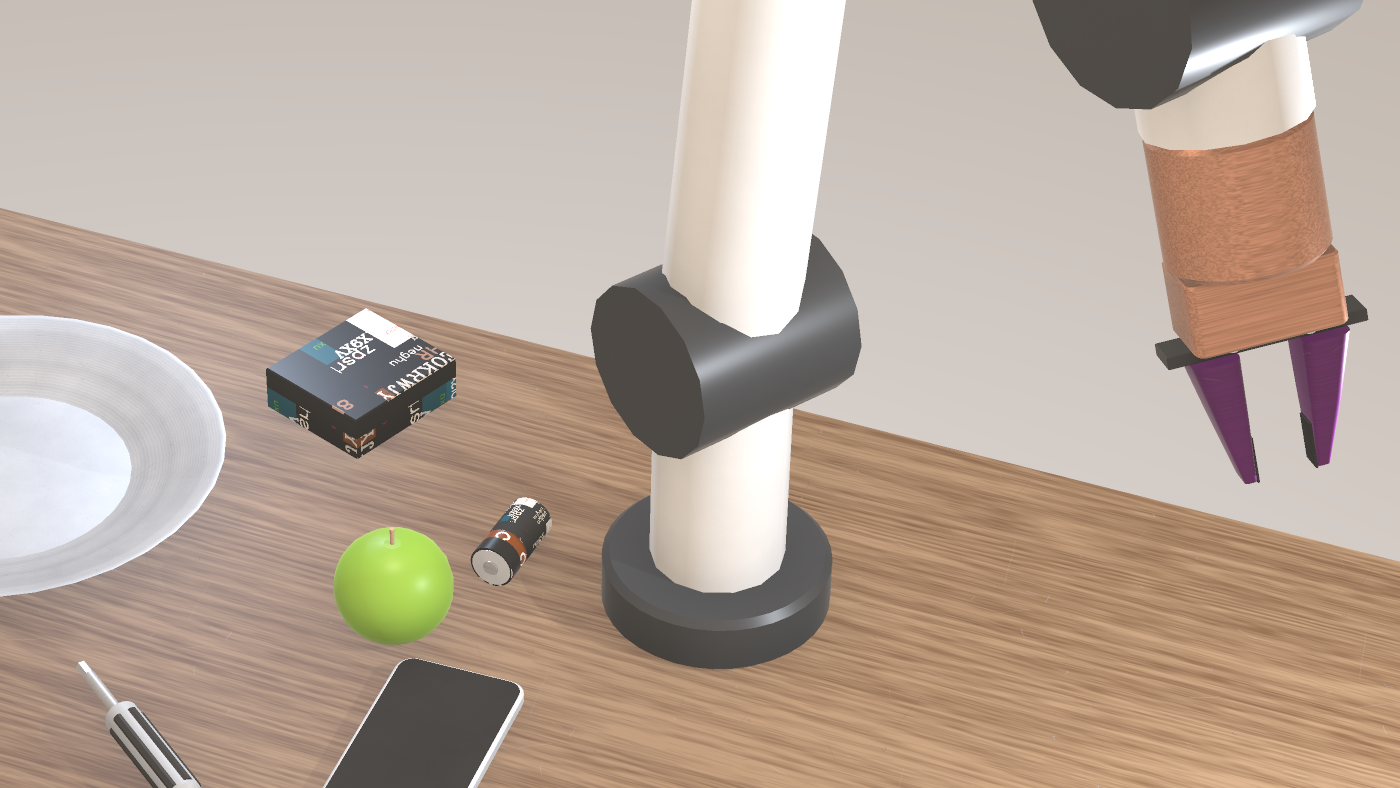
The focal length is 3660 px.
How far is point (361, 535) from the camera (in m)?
2.066
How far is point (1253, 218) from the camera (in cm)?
151.2
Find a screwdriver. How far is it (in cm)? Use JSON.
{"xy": [140, 739], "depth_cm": 190.0}
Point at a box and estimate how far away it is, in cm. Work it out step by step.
Pixel: (361, 383)
Edges: (297, 423), (424, 341)
Size in the image = sqrt((424 - 297)^2 + (423 - 341)^2) = 151 px
True size: about 9.0 cm
Depth = focal length * true size / size in the image = 3660 * 9.0 / 151 = 218.1 cm
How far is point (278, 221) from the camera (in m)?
3.791
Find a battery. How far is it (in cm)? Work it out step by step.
Pixel: (511, 541)
Edges: (482, 578), (540, 503)
Size in the image = sqrt((540 - 482)^2 + (578 - 503)^2) = 95 px
True size: about 5.6 cm
Depth = focal length * true size / size in the image = 3660 * 5.6 / 95 = 215.7 cm
